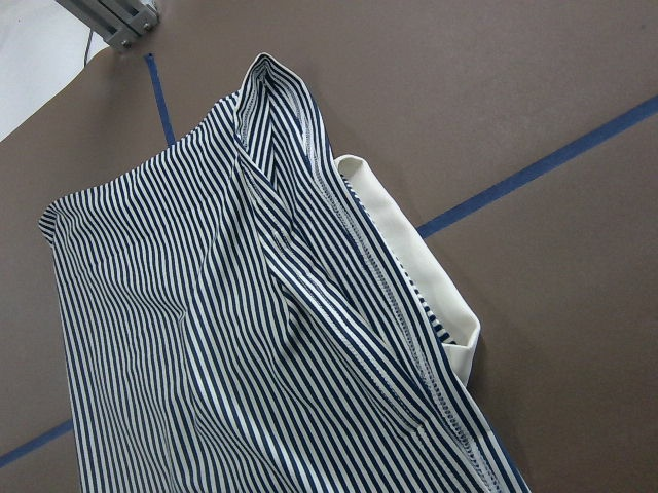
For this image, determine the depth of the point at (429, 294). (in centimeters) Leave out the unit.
30.8
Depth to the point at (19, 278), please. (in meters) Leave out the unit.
0.524
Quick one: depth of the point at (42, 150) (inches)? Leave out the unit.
22.6
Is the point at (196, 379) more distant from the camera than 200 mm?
Yep.
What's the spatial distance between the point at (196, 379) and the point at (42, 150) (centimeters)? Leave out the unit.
39.4
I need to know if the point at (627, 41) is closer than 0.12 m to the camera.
Nope.
